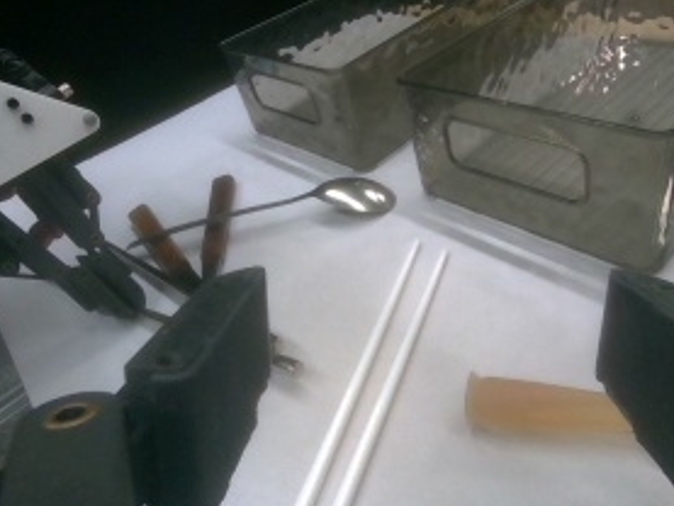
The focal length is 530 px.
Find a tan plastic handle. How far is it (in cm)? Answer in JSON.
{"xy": [509, 405], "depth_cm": 19.9}
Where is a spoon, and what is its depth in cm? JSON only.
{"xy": [356, 195], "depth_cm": 34.3}
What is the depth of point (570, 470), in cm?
19.0
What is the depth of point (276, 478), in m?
0.213
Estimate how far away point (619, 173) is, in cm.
22.2
